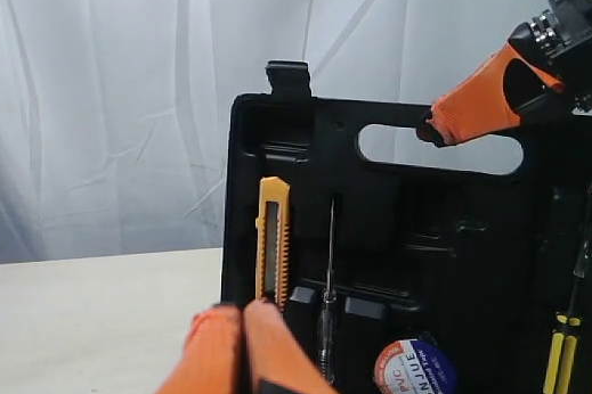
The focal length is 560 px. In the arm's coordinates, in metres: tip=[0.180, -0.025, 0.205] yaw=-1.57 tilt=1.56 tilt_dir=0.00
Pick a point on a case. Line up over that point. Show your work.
Case: at (456, 259)
Spot straight below the gripper: below the picture
Error right in the picture ≈ 0.119 m
Error up in the picture ≈ 0.170 m
Picture right, in the arm's axes = (cos(yaw), sin(yaw)) = (cos(-1.57), sin(-1.57)) = (0.001, -1.000)
Picture up, in the arm's axes = (-sin(yaw), cos(yaw)) = (1.000, 0.001)
Move = error right · picture right + error up · picture up = 0.119 · (0.001, -1.000) + 0.170 · (1.000, 0.001) = (0.170, -0.119) m
Target = tip + move = (0.180, -0.025) + (0.170, -0.119) = (0.350, -0.144) m
Distance to move = √(0.170² + (-0.119)²) = 0.208 m
Lined up to begin with (within 0.02 m)? 0.208 ≥ 0.02, so no
